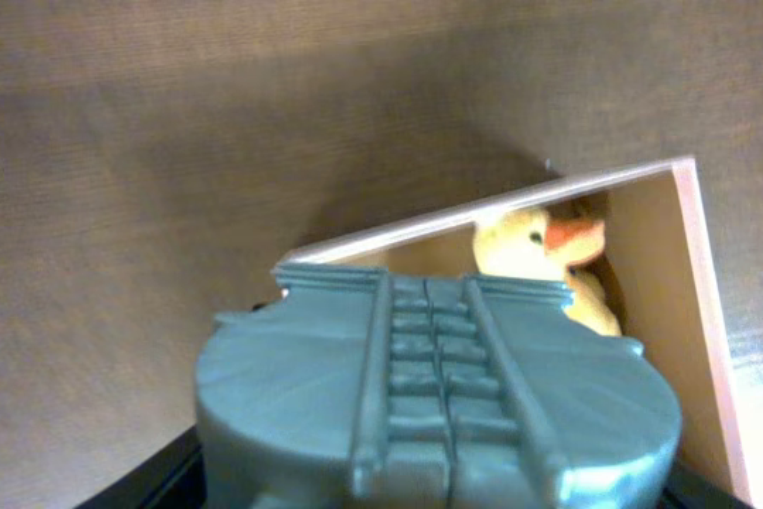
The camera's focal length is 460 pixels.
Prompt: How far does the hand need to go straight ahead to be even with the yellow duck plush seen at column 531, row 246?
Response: About 6.0 in.

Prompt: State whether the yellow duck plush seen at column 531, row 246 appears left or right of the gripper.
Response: It's right for the yellow duck plush seen at column 531, row 246.

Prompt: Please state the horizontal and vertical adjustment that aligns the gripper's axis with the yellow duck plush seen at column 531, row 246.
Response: In the tool frame, pointing the fingers straight at the yellow duck plush seen at column 531, row 246 calls for a shift of 2.5 in to the right and 1.3 in down.

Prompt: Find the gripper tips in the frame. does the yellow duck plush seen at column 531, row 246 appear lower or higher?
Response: The yellow duck plush seen at column 531, row 246 is higher in the frame.

